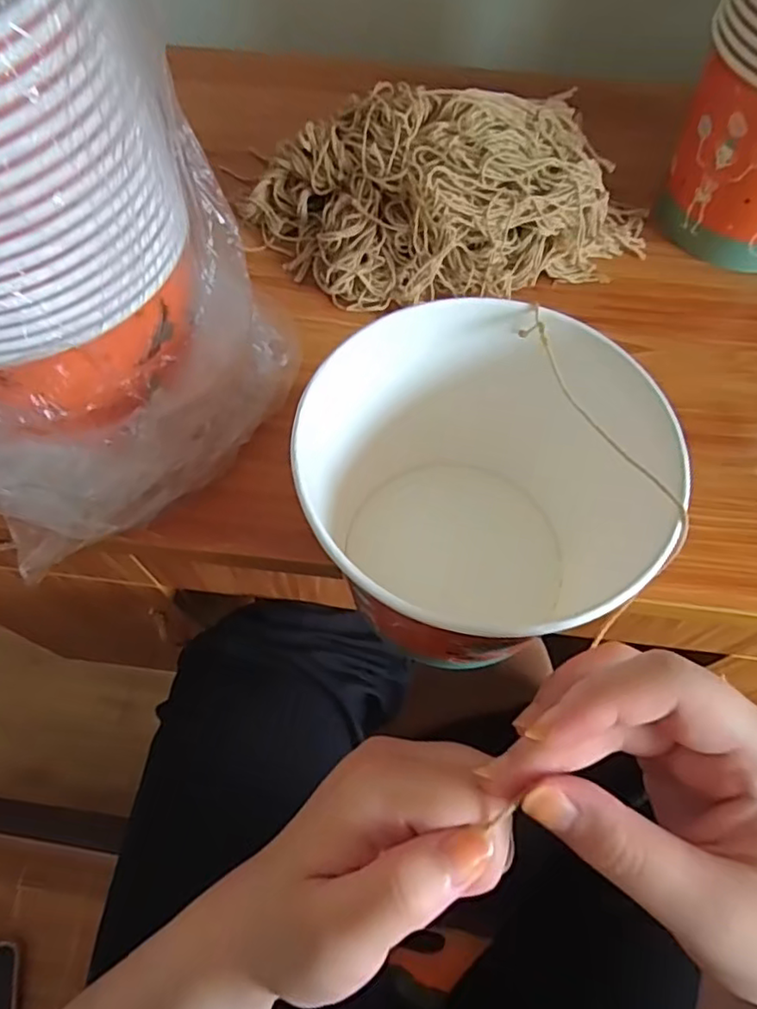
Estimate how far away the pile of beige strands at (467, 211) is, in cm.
46.1
